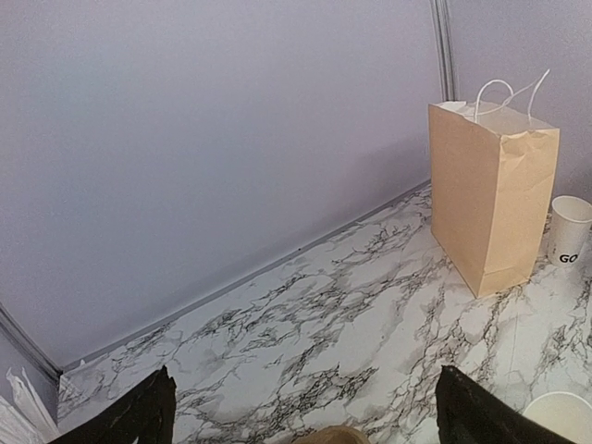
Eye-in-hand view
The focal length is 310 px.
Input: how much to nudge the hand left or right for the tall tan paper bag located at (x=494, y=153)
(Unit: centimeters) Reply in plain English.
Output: Approximately 23.9 centimeters right.
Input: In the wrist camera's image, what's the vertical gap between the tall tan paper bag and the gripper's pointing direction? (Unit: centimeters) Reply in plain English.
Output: Nudge it 3.4 centimeters up.
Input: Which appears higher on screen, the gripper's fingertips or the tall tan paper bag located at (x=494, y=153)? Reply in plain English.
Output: In the shot, the tall tan paper bag located at (x=494, y=153) appears higher than the gripper's fingertips.
